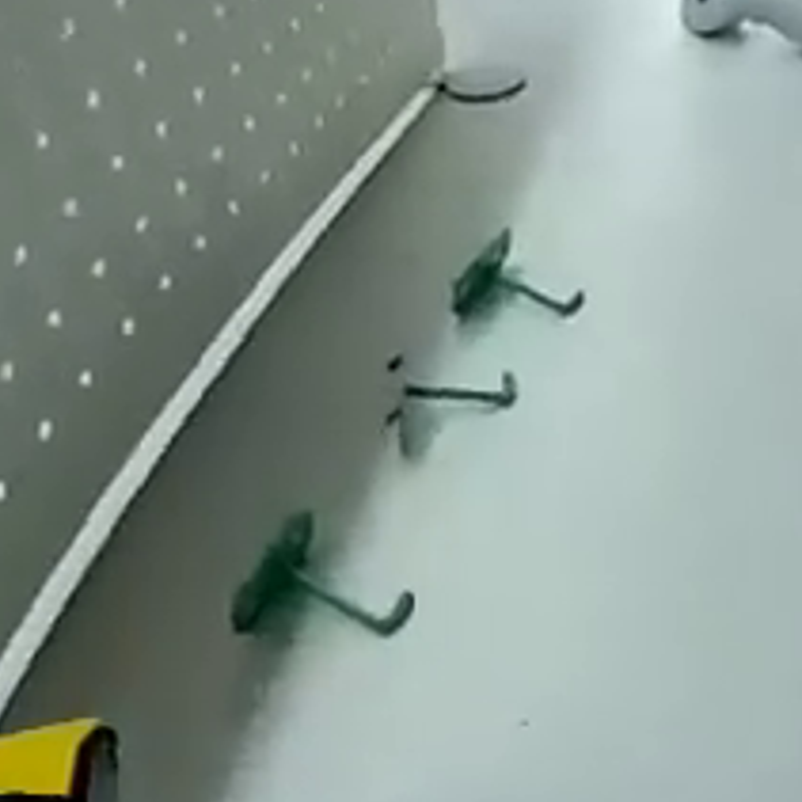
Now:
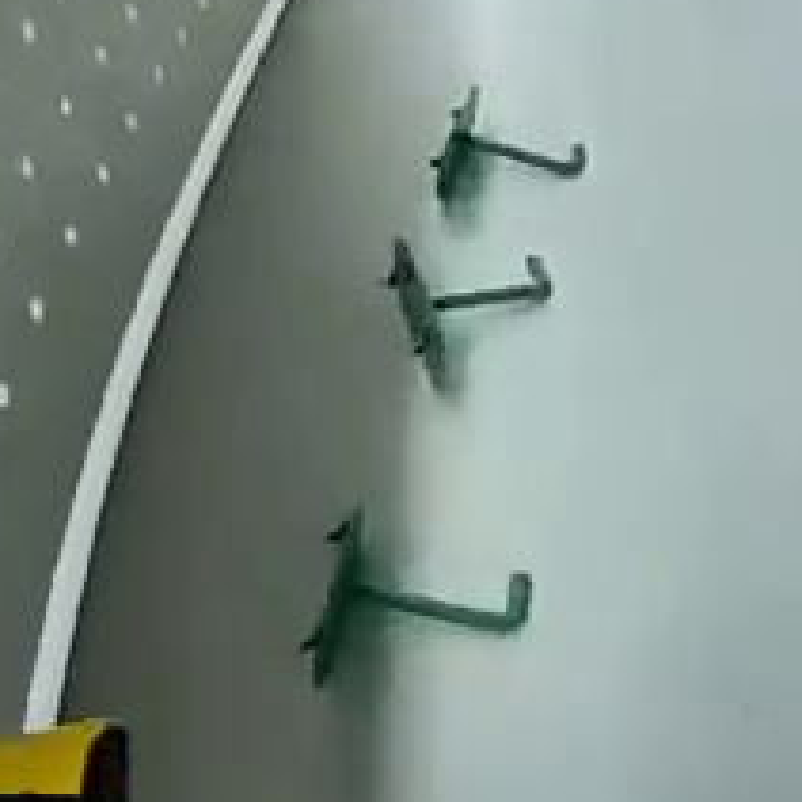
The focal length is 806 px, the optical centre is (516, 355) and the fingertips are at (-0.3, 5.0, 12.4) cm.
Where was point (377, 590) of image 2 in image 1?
[305, 581]
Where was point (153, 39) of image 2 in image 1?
[234, 134]
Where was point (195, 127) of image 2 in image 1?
[289, 223]
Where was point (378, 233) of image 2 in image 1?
[403, 334]
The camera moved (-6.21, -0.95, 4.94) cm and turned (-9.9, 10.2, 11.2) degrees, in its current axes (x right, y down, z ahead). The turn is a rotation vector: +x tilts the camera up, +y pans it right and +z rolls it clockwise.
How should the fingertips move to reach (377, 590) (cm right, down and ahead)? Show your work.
Same point in image 1: (305, 581)
Lens distortion: significant, but it mostly cancels in the depth
Without the rotation = (305, 581) rotated by (9.9, -10.2, -11.2) degrees = (191, 497)
Parallax in x = 191 - 377 = -186 px
Pixels from centre = 191 - 516 = -325 px
Depth = (focal length * move right - pixels from centre * move ahead) / parallax = (806 * (-6.21) - (-325) * 4.94) / (-186) = (-5005.26 - (-1605.5)) / (-186) = -3399.76 / (-186) = 18.3 cm
Right of the camera ≈ -3.3 cm
Down from the camera ≈ 5.6 cm
From the fingertips = (right, down, depth) - fingertips = (-3.3, 5.6, 18.3) - (-0.3, 5.0, 12.4) = (-3.0, 0.6, 5.9) cm
If I closed now, would that point be between the fingertips? no
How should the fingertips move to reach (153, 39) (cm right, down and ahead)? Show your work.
Same point in image 1: (234, 134)
Lens distortion: too large to triangulate
Estimated depth ≈ 23.5 cm
Right of the camera ≈ -12.1 cm
Down from the camera ≈ -10.5 cm
From the fingertips = (right, down, depth) - fingertips = (-12.1, -10.5, 23.5) - (-0.3, 5.0, 12.4) = (-11.8, -15.5, 11.1) cm
If I closed now, would that point be between the fingertips? no
